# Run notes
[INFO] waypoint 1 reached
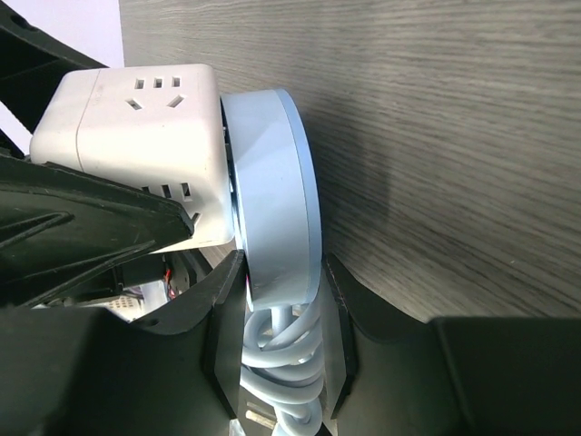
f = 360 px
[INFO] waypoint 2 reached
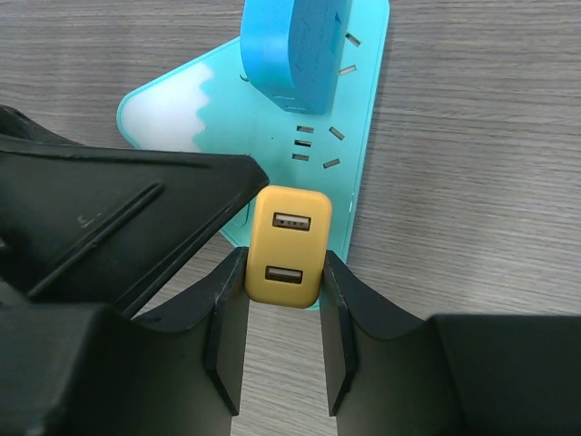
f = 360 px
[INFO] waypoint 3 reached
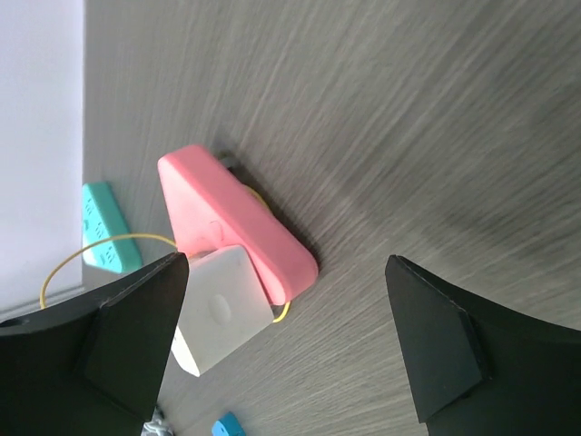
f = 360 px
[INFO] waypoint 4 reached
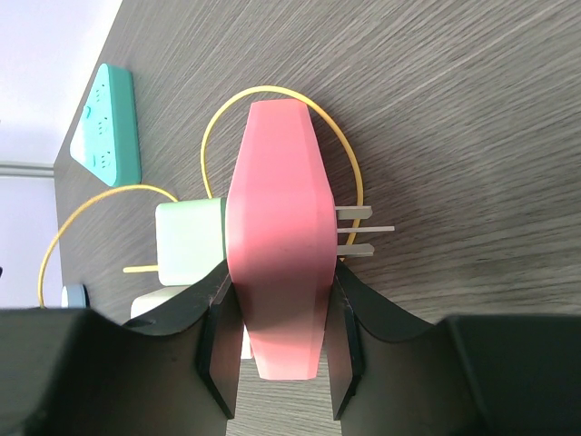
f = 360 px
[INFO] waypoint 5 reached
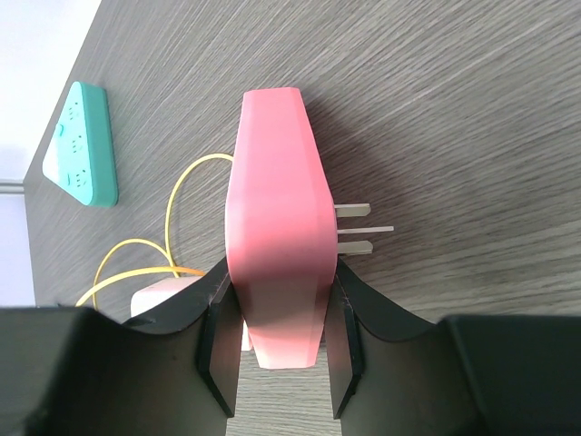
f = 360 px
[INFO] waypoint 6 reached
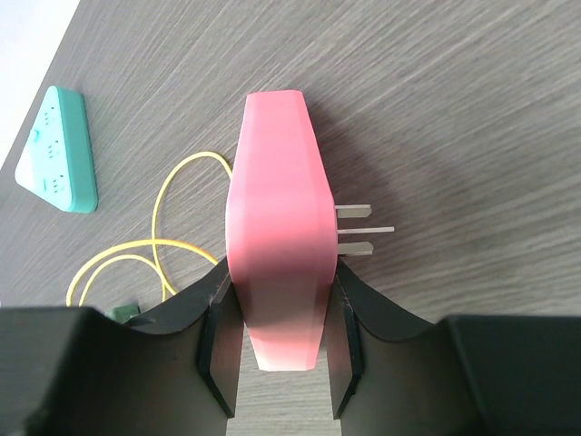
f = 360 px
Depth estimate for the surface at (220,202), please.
~26.4 cm
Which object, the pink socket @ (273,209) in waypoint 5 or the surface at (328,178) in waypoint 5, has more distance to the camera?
the surface at (328,178) in waypoint 5
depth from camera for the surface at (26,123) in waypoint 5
~64.7 cm
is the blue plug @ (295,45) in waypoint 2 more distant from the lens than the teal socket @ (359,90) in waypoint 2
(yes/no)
no
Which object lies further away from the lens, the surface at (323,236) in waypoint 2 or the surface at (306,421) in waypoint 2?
the surface at (306,421) in waypoint 2
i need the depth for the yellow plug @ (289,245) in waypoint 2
~12.0 cm
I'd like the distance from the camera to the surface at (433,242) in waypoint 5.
~15.9 cm
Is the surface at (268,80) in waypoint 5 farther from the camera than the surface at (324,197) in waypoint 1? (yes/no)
yes
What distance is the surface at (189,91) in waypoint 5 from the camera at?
~29.6 cm
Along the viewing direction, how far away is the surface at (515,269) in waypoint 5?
~13.6 cm
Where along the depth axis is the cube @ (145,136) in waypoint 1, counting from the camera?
~10.7 cm
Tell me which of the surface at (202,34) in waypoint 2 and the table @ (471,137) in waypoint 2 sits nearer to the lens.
the table @ (471,137) in waypoint 2
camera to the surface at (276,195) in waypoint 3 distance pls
~24.4 cm
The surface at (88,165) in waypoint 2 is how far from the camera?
~10.6 cm
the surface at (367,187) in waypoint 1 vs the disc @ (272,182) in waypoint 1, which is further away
the surface at (367,187) in waypoint 1
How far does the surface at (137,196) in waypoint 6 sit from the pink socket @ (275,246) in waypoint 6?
~28.8 cm
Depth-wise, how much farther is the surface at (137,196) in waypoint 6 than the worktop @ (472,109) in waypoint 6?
~19.1 cm
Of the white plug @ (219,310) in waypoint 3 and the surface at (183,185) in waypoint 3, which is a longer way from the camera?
the surface at (183,185) in waypoint 3
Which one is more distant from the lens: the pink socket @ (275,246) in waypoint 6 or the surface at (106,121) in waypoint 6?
the surface at (106,121) in waypoint 6
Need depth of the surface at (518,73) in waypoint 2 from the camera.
~16.5 cm
